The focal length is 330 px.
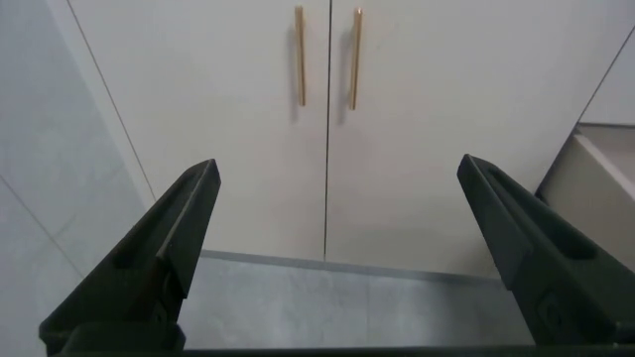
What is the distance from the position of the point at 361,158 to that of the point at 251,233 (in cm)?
35.3

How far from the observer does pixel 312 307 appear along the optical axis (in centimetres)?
85.7

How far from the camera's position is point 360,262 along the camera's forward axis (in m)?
0.821

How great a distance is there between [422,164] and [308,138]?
21.3 centimetres

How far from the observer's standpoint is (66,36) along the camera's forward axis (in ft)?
1.643

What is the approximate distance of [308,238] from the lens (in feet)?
2.546

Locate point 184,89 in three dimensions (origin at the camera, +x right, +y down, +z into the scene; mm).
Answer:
(-220, -159, 539)

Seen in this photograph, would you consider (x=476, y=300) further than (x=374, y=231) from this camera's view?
Yes

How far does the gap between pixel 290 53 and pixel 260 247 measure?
1.664 feet

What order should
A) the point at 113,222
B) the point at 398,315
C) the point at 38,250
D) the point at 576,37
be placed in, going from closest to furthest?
1. the point at 576,37
2. the point at 38,250
3. the point at 113,222
4. the point at 398,315

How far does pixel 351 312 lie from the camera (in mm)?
844

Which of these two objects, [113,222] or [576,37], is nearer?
[576,37]

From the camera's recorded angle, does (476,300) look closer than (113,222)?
No

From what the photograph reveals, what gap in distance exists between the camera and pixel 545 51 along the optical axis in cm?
43.0

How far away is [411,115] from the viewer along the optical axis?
52.1 cm

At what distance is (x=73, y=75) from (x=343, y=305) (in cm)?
77.3

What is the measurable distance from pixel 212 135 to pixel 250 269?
49.1 cm

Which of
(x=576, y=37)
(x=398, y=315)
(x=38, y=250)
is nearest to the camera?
(x=576, y=37)

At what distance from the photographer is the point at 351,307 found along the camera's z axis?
854 mm

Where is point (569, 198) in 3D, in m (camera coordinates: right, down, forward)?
(0.425, 0.025, 0.526)

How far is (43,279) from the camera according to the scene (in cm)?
51.5

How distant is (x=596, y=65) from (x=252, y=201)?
62.9 cm

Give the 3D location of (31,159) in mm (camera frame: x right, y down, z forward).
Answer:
(-424, -38, 475)
